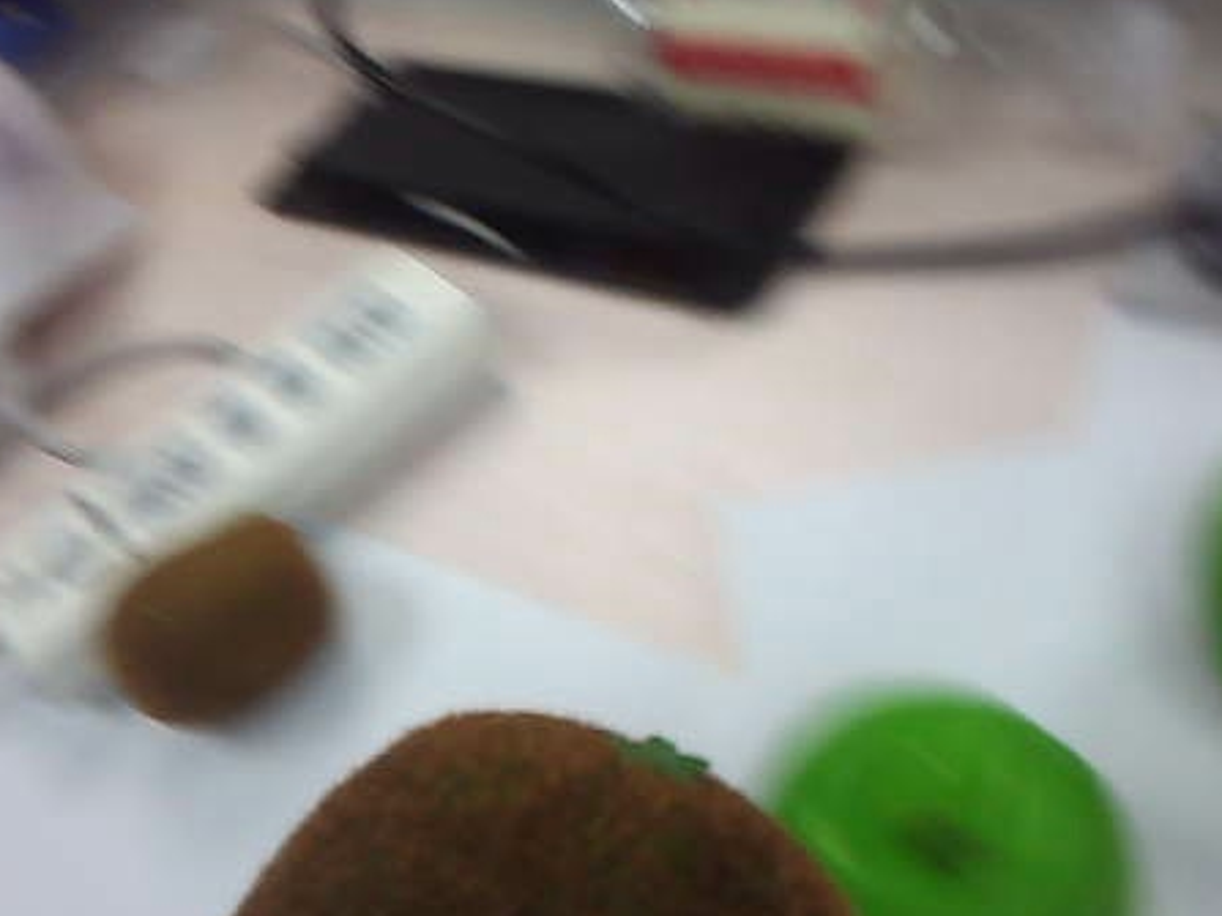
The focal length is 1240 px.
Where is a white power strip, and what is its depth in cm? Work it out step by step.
Pixel: (389, 351)
Endpoints: (5, 647), (457, 293)
Apparent span = √((457 - 5)² + (647 - 293)²) = 574 px
Physical span ≈ 19.1 cm
Depth = focal length · physical span / apparent span = 1240 · 19.1 / 574 = 41.3 cm
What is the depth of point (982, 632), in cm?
34.8
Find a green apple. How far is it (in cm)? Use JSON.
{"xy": [966, 835], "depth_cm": 24.1}
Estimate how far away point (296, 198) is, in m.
0.569
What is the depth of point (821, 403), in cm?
41.5
